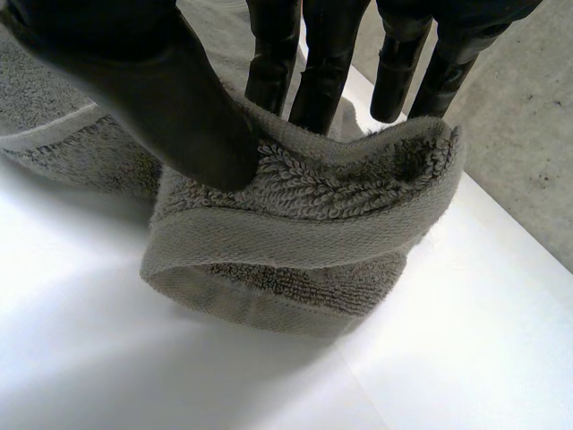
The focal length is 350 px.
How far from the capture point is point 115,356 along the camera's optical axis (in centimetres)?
15.7

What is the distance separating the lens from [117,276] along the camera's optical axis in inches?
7.06

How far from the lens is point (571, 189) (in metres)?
0.54

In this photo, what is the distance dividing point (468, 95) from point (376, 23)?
0.26 metres

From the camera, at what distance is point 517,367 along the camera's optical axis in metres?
0.30

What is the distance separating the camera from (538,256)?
52.1 centimetres

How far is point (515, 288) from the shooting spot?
406 mm

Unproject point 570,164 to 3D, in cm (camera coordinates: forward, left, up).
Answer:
(54.0, -44.4, 7.4)

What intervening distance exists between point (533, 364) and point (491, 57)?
510mm

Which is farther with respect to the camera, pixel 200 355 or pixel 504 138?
pixel 504 138

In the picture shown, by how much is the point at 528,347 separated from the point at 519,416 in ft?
0.30

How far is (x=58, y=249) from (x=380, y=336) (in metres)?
0.21

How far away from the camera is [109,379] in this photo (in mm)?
150

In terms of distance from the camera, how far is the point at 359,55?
774 millimetres

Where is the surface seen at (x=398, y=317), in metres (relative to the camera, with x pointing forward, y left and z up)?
(0.271, -0.089, -0.081)

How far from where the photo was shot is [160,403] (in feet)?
0.50

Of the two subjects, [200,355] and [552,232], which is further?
[552,232]

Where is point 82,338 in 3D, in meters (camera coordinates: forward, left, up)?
(0.156, 0.089, -0.056)

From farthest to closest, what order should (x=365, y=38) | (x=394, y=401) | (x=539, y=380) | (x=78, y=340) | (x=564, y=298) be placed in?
(x=365, y=38), (x=564, y=298), (x=539, y=380), (x=394, y=401), (x=78, y=340)

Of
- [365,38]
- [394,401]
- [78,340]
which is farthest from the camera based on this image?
[365,38]

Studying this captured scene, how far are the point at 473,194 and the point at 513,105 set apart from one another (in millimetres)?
170

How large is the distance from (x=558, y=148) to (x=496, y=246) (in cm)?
22.5
